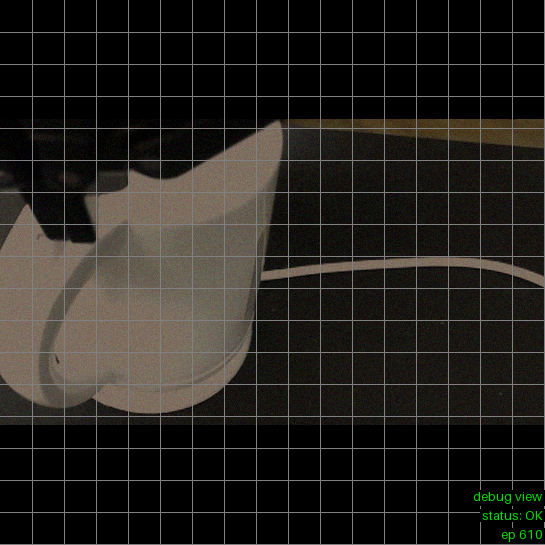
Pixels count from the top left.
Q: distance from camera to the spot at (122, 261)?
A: 255 mm.
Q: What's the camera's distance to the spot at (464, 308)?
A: 466 mm.
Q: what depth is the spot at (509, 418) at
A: 414 mm.
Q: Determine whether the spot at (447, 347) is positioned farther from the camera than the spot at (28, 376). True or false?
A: True.
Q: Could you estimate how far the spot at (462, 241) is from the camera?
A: 510 mm.
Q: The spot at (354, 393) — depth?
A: 406 mm.
